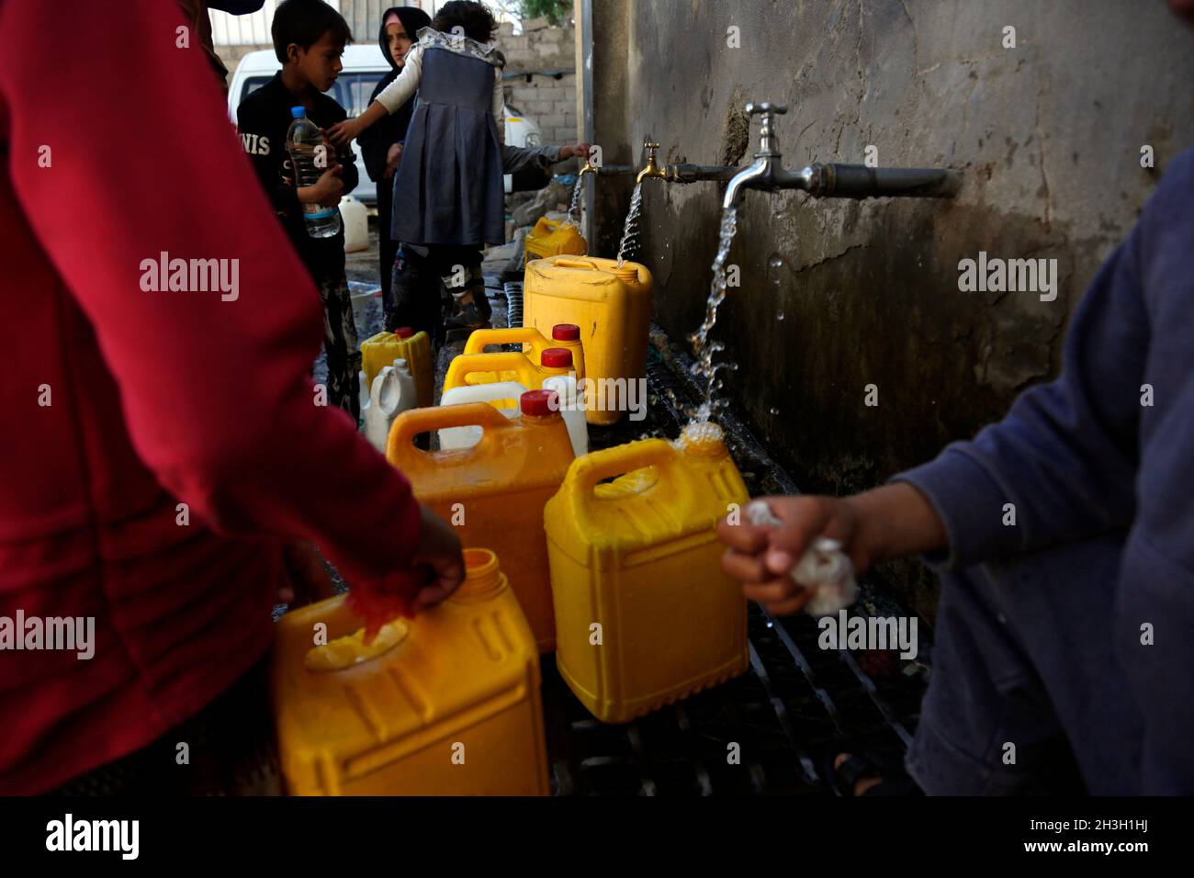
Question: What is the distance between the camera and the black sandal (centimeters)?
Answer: 137.8 cm

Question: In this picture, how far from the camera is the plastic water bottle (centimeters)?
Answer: 240.3 cm

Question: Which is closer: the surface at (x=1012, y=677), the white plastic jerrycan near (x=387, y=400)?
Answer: the surface at (x=1012, y=677)

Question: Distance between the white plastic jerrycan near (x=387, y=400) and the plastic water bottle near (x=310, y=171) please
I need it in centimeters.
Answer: 64.3 cm

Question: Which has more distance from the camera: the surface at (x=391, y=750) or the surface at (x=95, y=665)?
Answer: the surface at (x=391, y=750)

